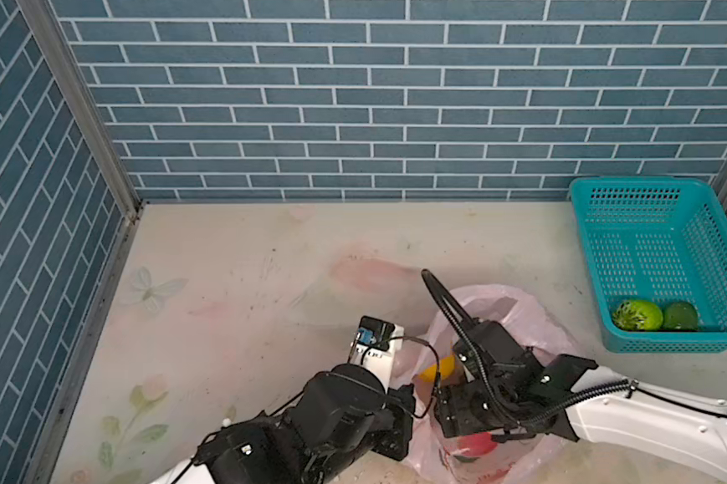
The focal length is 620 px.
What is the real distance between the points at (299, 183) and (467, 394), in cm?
63.6
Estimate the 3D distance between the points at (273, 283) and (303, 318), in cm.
9.7
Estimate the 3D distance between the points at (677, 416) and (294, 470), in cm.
33.9
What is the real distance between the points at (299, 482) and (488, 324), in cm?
27.8
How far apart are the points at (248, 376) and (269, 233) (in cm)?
32.3
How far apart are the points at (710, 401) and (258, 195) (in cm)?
96.9
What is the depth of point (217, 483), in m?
0.508
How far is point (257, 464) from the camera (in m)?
0.542
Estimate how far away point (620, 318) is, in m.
1.010
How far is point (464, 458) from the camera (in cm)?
90.6
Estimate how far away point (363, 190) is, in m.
1.270
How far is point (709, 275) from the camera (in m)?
1.186
